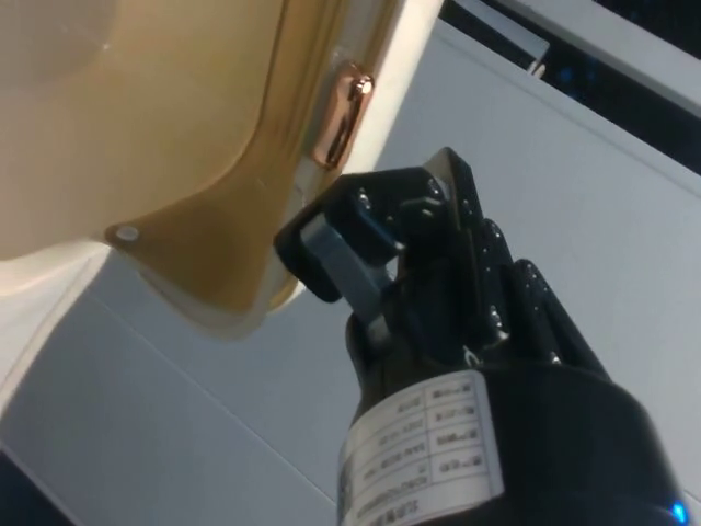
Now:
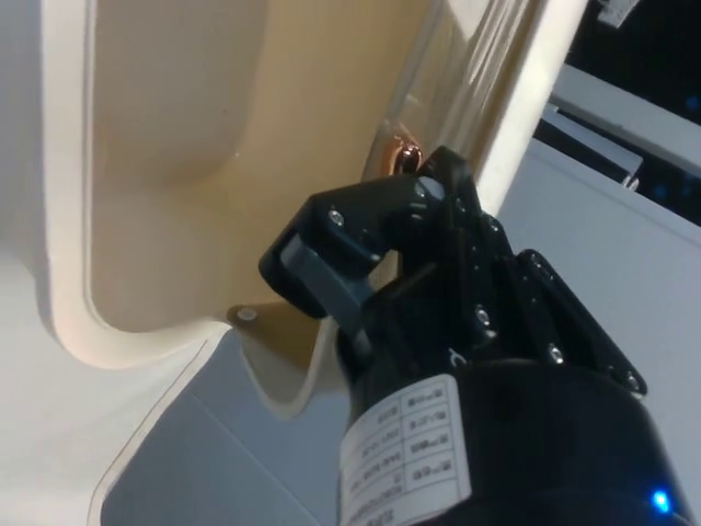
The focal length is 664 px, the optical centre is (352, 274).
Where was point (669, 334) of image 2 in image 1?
[566, 222]
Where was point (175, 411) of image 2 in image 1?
[79, 314]
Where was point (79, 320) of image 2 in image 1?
out of view
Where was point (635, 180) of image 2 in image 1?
[541, 66]
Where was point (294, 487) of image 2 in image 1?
[208, 383]
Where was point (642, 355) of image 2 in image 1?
[541, 243]
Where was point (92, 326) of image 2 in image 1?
out of view
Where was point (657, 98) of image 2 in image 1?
out of view
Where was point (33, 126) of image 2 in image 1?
out of view
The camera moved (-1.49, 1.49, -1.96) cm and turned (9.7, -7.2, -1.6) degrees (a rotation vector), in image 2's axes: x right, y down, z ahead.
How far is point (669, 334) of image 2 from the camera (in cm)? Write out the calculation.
Match in image 1: (566, 222)
Lens distortion: small
Corrected for the turn = (566, 222) rotated by (-9.7, 7.2, 1.6) degrees = (663, 343)
Parallax in y = 343 - 334 = 9 px, too small to triangulate
Depth: about 118.4 cm
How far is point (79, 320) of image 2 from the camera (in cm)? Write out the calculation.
Match in image 1: out of view, so can't triangulate
Depth: about 33.5 cm
